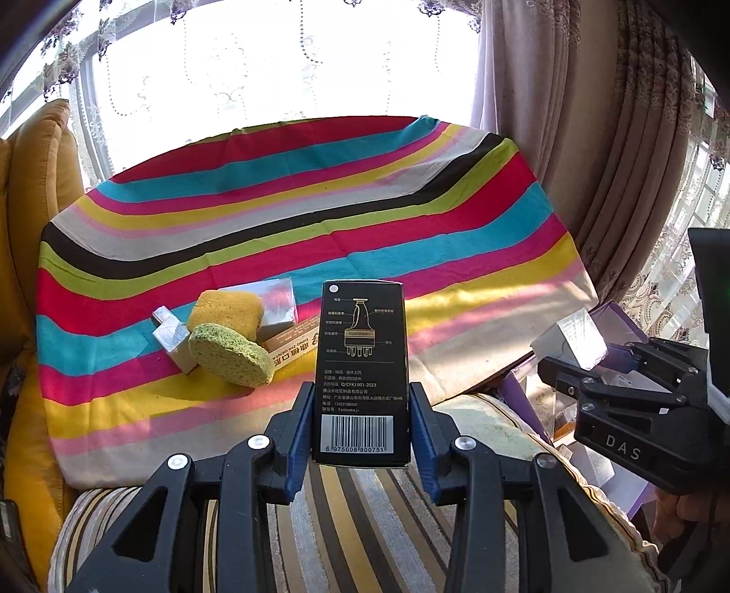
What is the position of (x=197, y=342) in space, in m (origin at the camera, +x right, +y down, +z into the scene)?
(-0.126, 0.021, 0.192)

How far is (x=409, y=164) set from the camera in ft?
1.802

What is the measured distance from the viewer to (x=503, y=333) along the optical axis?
0.953ft

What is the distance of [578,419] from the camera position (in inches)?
3.72

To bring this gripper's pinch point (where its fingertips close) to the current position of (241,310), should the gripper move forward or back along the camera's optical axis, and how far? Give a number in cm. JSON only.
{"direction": "forward", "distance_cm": 9.4}

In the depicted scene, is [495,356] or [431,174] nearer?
[495,356]

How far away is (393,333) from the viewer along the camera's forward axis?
119mm

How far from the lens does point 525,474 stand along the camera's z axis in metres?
0.063

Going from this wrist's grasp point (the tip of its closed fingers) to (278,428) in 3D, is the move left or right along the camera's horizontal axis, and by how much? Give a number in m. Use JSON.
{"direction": "left", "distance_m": 0.027}

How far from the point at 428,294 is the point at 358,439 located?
0.255 meters

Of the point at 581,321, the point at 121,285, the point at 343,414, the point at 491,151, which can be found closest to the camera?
the point at 343,414

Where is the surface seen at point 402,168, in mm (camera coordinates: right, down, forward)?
(92, -323, 553)

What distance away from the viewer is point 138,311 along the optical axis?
0.307 metres

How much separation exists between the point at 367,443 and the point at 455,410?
13.7 cm

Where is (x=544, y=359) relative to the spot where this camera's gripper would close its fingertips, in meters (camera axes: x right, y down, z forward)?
(0.119, -0.007, 0.021)

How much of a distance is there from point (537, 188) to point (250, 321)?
1.626 feet

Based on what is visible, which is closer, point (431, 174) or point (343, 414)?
point (343, 414)

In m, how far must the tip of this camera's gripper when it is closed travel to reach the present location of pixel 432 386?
0.140

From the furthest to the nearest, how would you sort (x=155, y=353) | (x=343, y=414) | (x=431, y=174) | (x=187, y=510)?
(x=431, y=174), (x=155, y=353), (x=343, y=414), (x=187, y=510)

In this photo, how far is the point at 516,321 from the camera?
303mm

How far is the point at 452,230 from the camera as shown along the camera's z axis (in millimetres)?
433

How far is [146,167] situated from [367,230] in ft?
1.699

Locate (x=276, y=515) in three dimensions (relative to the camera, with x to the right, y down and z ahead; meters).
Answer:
(-0.049, 0.116, 0.129)

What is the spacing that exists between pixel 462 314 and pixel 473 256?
125 mm

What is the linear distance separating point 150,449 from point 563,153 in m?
1.008

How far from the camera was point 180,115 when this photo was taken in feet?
1.418

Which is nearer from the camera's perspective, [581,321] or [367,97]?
[581,321]
